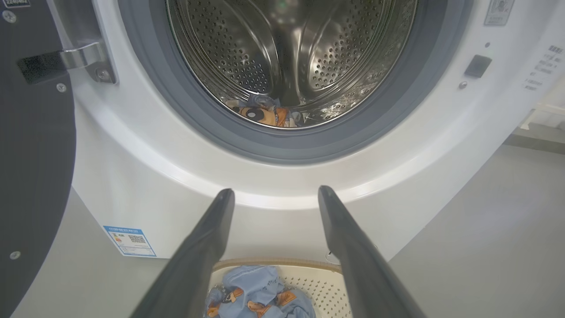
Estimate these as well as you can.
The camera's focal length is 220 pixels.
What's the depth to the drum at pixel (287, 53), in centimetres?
53.6 centimetres.
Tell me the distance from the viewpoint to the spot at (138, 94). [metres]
0.238 metres.
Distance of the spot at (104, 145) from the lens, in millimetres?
257 millimetres.
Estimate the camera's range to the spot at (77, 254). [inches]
16.1 inches.
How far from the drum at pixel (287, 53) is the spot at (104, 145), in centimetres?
44.5 centimetres.
